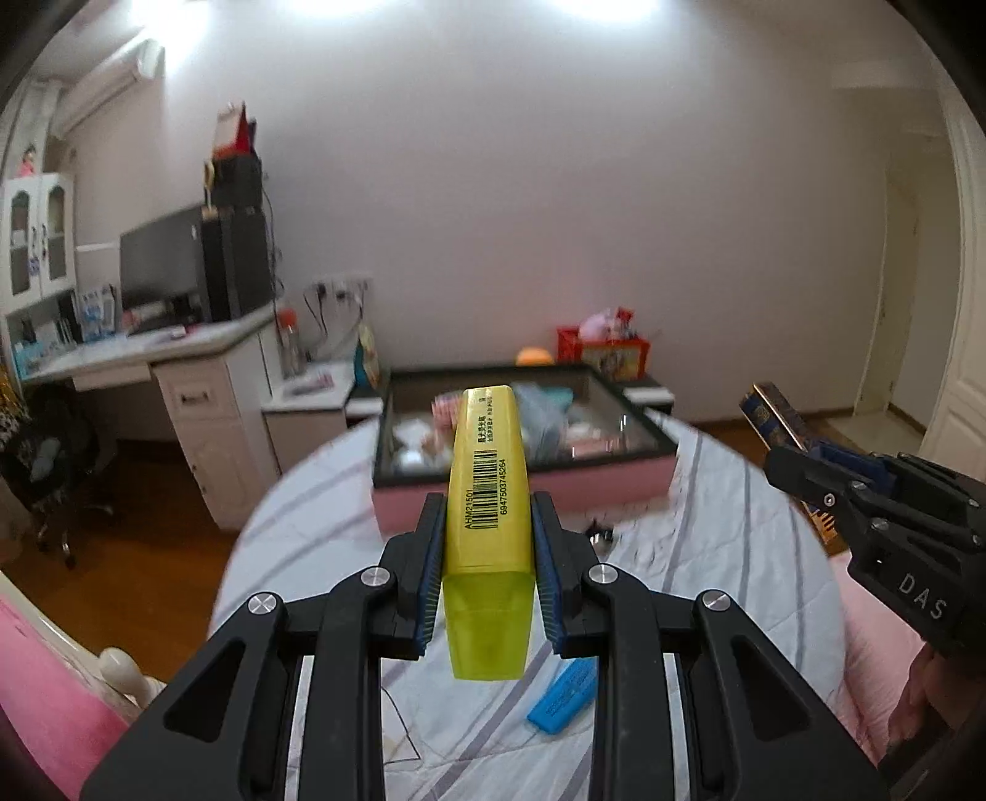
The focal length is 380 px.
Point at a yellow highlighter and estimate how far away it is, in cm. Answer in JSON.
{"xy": [487, 580], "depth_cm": 9.3}
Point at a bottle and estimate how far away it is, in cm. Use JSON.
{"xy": [293, 360], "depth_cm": 130.7}
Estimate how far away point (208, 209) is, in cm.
86.6
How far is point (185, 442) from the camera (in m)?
0.968
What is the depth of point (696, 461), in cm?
39.0
